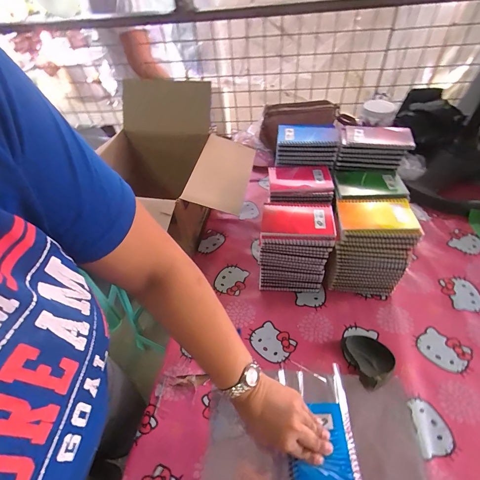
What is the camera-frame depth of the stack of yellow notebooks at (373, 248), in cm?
57.8
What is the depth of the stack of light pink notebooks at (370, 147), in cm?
64.6
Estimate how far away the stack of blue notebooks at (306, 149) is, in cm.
66.7
